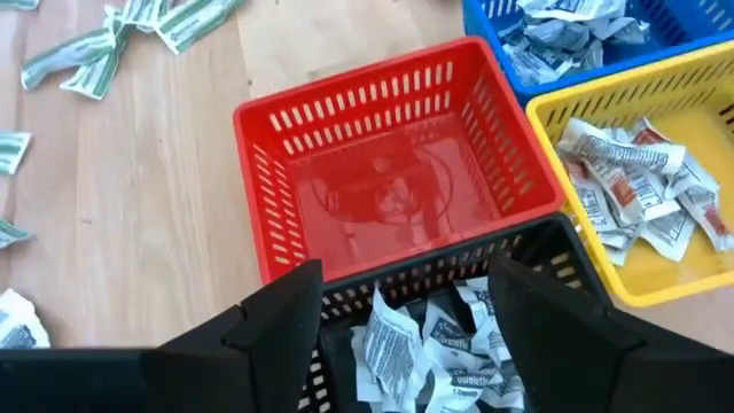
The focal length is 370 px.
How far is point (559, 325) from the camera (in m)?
0.072
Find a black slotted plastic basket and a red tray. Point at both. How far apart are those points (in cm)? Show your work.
Black slotted plastic basket: at (541, 244), depth ≈ 19.3 cm
Red tray: at (393, 161), depth ≈ 25.3 cm
Offset in the image plane ≈ 8.9 cm
Depth offset = 25.3 - 19.3 = 6.0 cm
Total distance = sqrt(offset in the image plane^2 + depth offset^2) = sqrt(8.9^2 + 6.0^2) = 10.7 cm
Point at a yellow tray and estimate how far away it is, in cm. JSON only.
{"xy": [677, 91], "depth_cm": 21.8}
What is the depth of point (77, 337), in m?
0.234
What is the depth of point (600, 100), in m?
0.207
